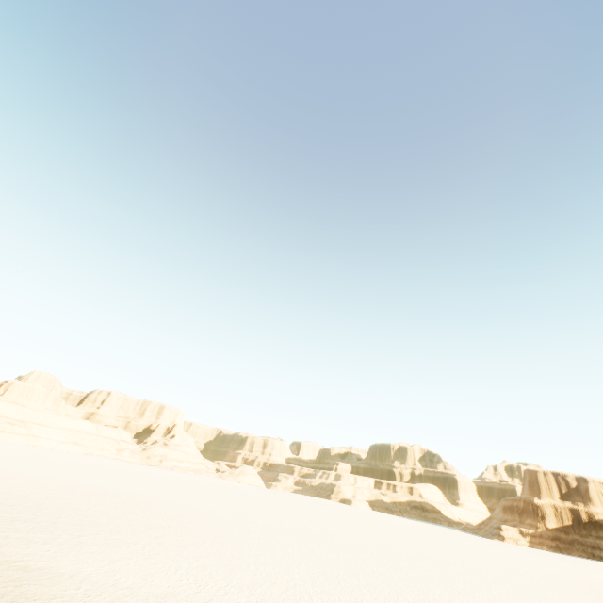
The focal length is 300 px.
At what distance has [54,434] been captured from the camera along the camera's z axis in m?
76.9

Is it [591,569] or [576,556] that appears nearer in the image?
[591,569]

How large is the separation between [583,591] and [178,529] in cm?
3299

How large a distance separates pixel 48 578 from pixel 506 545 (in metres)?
72.3

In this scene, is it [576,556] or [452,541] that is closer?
[452,541]

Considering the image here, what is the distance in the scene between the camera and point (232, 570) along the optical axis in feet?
42.2

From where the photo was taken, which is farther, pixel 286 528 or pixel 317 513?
pixel 317 513

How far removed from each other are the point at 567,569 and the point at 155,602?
54.5 m

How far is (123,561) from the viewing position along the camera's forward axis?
1150cm

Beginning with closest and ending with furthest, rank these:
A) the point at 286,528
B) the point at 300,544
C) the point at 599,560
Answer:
the point at 300,544 → the point at 286,528 → the point at 599,560

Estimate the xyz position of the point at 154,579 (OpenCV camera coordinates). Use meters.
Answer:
(-5.03, 9.55, 10.34)

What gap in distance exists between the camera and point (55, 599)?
7879 millimetres

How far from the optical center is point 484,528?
2611 inches

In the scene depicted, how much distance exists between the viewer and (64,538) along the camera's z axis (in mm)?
12703

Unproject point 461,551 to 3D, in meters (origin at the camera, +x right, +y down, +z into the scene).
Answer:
(18.54, 29.04, 35.00)

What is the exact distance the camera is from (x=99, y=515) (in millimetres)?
17812

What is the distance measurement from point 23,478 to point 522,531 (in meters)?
83.6

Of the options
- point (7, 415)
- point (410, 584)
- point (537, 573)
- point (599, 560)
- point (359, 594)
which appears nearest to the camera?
point (359, 594)

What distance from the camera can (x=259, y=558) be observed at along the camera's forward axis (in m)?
15.6

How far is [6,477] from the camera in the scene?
80.5 ft

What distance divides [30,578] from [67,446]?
90.6m

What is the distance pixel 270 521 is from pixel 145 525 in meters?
15.2

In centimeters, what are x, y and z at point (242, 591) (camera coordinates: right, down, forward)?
(-212, 1044, 1087)
